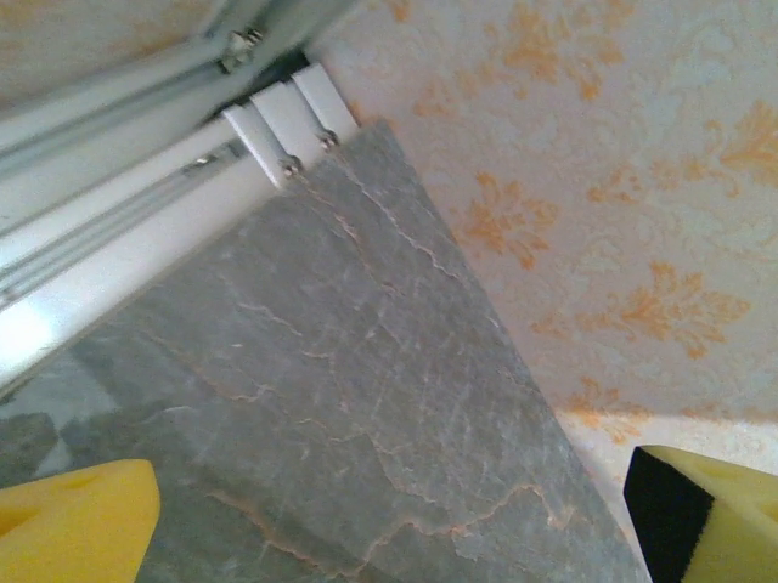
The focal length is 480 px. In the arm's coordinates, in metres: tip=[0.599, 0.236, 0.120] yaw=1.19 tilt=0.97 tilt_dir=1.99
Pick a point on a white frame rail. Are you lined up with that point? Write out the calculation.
White frame rail: at (147, 196)
Spot straight below the gripper: (186, 434)
Error right in the image ≈ -0.016 m
Error up in the image ≈ 0.086 m
Image right, in the arm's axes = (cos(yaw), sin(yaw)) = (cos(1.19), sin(1.19)) = (0.372, 0.928)
Image up, in the arm's axes = (-sin(yaw), cos(yaw)) = (-0.928, 0.372)
Move = error right × image right + error up × image up = -0.016 × (0.372, 0.928) + 0.086 × (-0.928, 0.372) = (-0.086, 0.017) m
Goal = tip + move = (0.599, 0.236) + (-0.086, 0.017) = (0.513, 0.253) m
Distance to move = √((-0.086)² + 0.017²) = 0.088 m
Lined up (within 0.02 m)? 0.088 ≥ 0.02, so no
